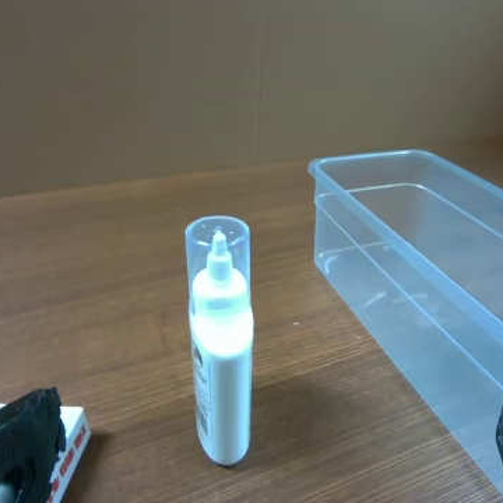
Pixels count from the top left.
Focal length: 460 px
1. How far forward along the approach axis does the small white bottle seen at (221,319) sit relative to the gripper's fingertips (millimeters)? A rough figure will do.
102 mm
2. Sideways distance, fingertips to the container seen at (436,246) (millimeters)? A rough figure will do.
right: 148 mm
3. Should you shift left or right to be lined up with the small white bottle seen at (221,319)?
left
4. Give me the depth of the container seen at (436,246). Report lengths in millimeters. A rough figure will do.
437 mm
